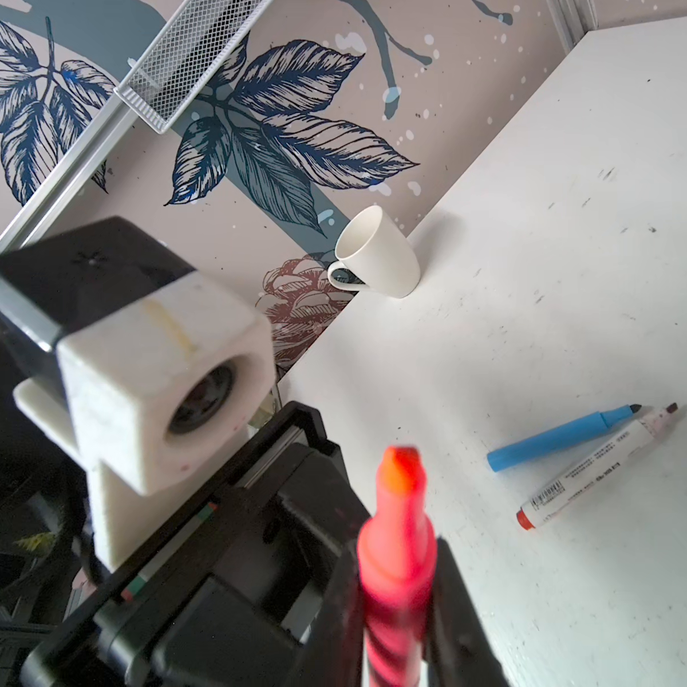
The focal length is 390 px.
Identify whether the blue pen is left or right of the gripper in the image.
right

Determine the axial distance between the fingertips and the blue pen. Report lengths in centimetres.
approximately 16.8 cm

